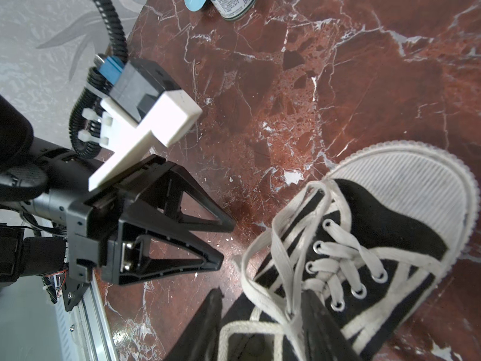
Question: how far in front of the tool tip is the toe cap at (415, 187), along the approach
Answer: 47mm.

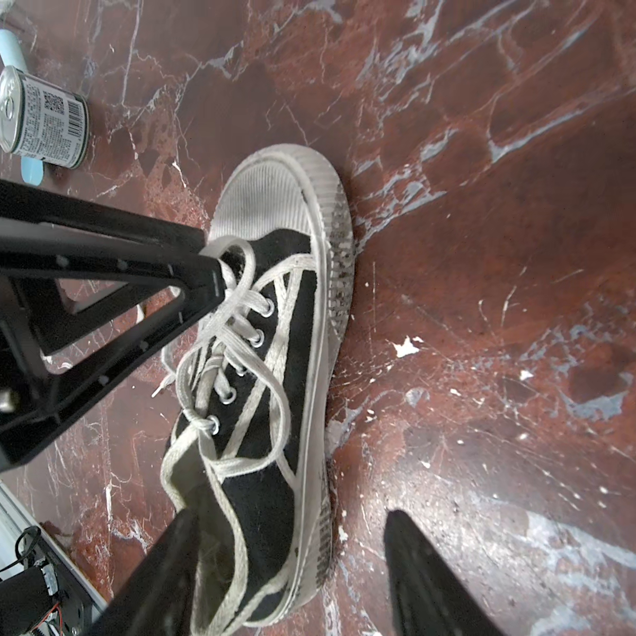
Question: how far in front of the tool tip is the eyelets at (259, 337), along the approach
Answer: 95mm.

